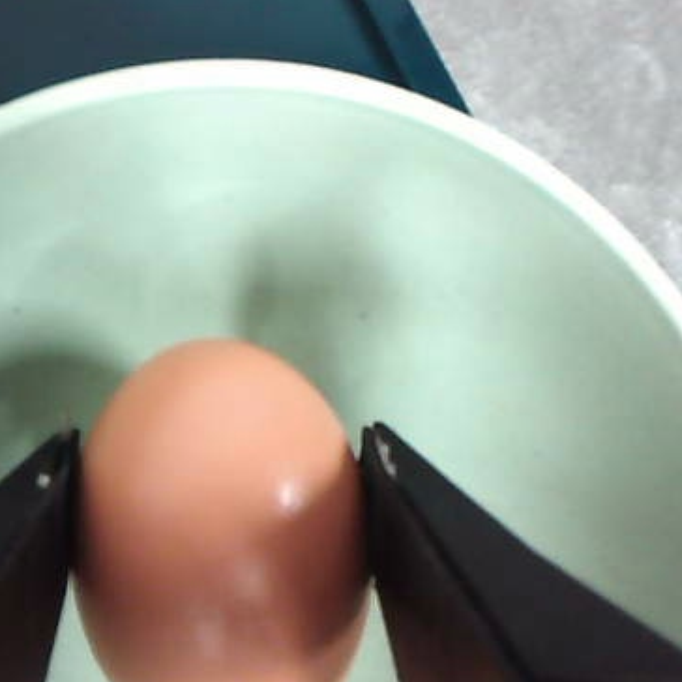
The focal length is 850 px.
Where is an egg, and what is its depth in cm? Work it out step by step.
Location: (218, 542)
Endpoints: (79, 519), (362, 519)
Apparent size = 362 - 79 = 283 px
True size: about 3.8 cm
Depth = focal length * true size / apparent size = 850 * 3.8 / 283 = 11.4 cm
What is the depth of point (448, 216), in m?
0.127
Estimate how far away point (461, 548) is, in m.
0.090
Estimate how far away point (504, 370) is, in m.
0.136
